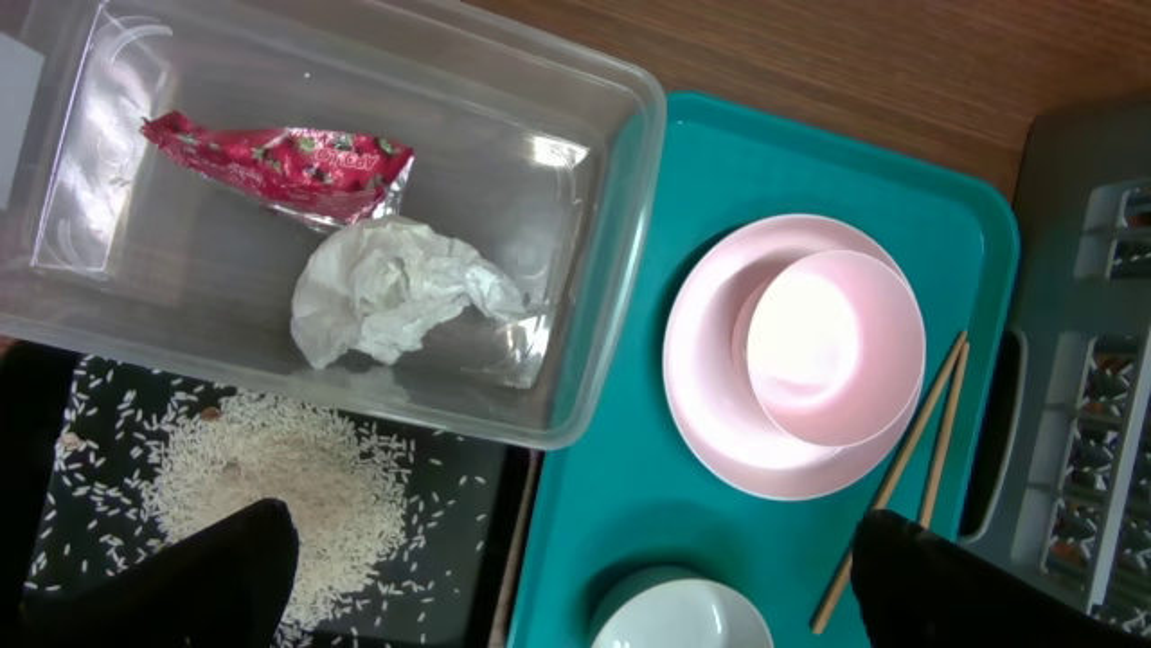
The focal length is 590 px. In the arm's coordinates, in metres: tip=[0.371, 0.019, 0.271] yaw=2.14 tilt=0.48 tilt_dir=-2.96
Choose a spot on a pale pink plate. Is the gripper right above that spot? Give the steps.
Pale pink plate: pixel (781, 468)
Spot straight below the gripper: (492, 371)
Offset right in the picture: about 0.191 m
Offset up in the picture: about -0.067 m
Picture right, in the arm's axes = (cos(yaw), sin(yaw)) = (cos(2.14), sin(2.14)) = (-0.539, 0.842)
Picture up, in the arm's axes = (-sin(yaw), cos(yaw)) = (-0.842, -0.539)
Move = offset right * picture right + offset up * picture up = 0.191 * (-0.539, 0.842) + (-0.067) * (-0.842, -0.539) = (-0.047, 0.197) m
Goal = tip + move = (0.371, 0.019) + (-0.047, 0.197) = (0.324, 0.216) m
Distance to move = sqrt((-0.047)^2 + 0.197^2) = 0.203 m
Lined up (within 0.02 m)? 0.203 >= 0.02, so no
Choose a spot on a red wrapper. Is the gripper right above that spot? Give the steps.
Red wrapper: pixel (326, 173)
Spot straight below the gripper: (492, 371)
Offset right in the picture: about -0.092 m
Offset up in the picture: about 0.112 m
Picture right, in the arm's axes = (cos(yaw), sin(yaw)) = (cos(2.14), sin(2.14)) = (-0.539, 0.842)
Picture up, in the arm's axes = (-sin(yaw), cos(yaw)) = (-0.842, -0.539)
Move = offset right * picture right + offset up * picture up = -0.092 * (-0.539, 0.842) + 0.112 * (-0.842, -0.539) = (-0.045, -0.138) m
Goal = tip + move = (0.371, 0.019) + (-0.045, -0.138) = (0.326, -0.119) m
Distance to move = sqrt((-0.045)^2 + (-0.138)^2) = 0.145 m
Lined up (within 0.02 m)? 0.145 >= 0.02, so no
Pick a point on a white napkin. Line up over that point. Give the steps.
White napkin: pixel (392, 278)
Spot straight below the gripper: (492, 371)
Offset right in the picture: about -0.054 m
Offset up in the picture: about 0.055 m
Picture right, in the arm's axes = (cos(yaw), sin(yaw)) = (cos(2.14), sin(2.14)) = (-0.539, 0.842)
Picture up, in the arm's axes = (-sin(yaw), cos(yaw)) = (-0.842, -0.539)
Move = offset right * picture right + offset up * picture up = -0.054 * (-0.539, 0.842) + 0.055 * (-0.842, -0.539) = (-0.017, -0.075) m
Goal = tip + move = (0.371, 0.019) + (-0.017, -0.075) = (0.354, -0.056) m
Distance to move = sqrt((-0.017)^2 + (-0.075)^2) = 0.077 m
Already lined up (within 0.02 m)? 0.077 >= 0.02, so no
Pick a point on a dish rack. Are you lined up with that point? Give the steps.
Dish rack: pixel (1065, 530)
Spot straight below the gripper: (492, 371)
Offset right in the picture: about 0.343 m
Offset up in the picture: about -0.093 m
Picture right, in the arm's axes = (cos(yaw), sin(yaw)) = (cos(2.14), sin(2.14)) = (-0.539, 0.842)
Picture up, in the arm's axes = (-sin(yaw), cos(yaw)) = (-0.842, -0.539)
Move = offset right * picture right + offset up * picture up = 0.343 * (-0.539, 0.842) + (-0.093) * (-0.842, -0.539) = (-0.107, 0.339) m
Goal = tip + move = (0.371, 0.019) + (-0.107, 0.339) = (0.264, 0.358) m
Distance to move = sqrt((-0.107)^2 + 0.339^2) = 0.355 m
Lined up (within 0.02 m)? 0.355 >= 0.02, so no
